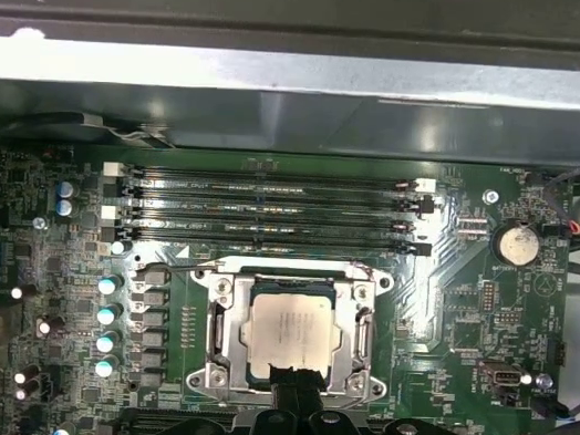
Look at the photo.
Depth to the point at <58, 312>, please.

Close to 22.1cm.

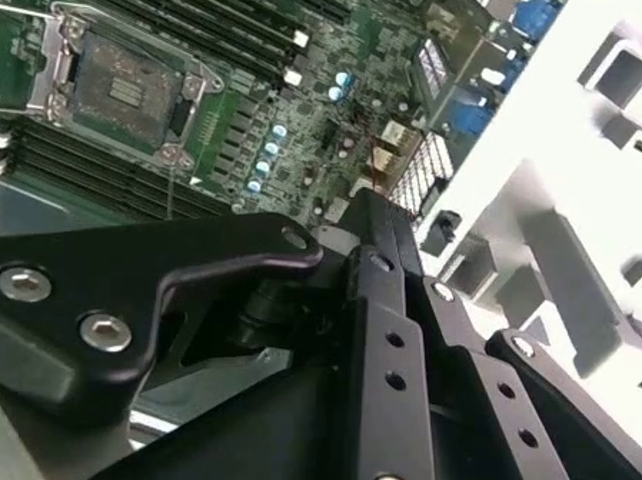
Depth to the point at <536, 405>, please.

Close to 10.7cm.

